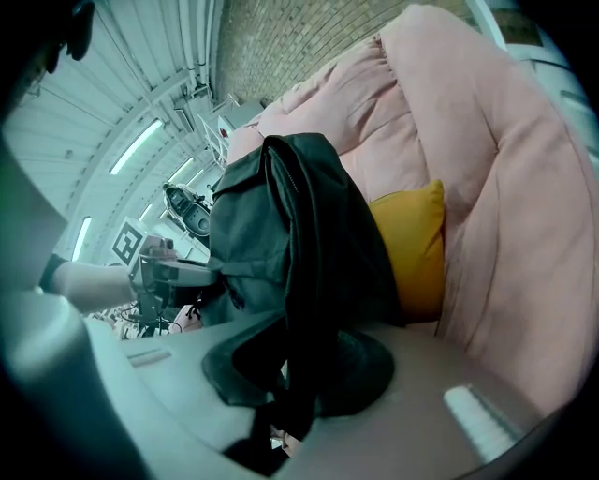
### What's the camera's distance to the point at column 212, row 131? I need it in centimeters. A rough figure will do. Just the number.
165

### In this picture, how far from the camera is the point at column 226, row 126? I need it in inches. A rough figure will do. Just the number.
52

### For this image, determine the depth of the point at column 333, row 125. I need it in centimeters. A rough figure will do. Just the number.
23

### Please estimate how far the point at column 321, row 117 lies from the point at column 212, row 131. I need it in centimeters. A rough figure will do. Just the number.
241

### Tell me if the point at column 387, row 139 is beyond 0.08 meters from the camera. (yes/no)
yes

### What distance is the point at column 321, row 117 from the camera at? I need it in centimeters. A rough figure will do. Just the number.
23

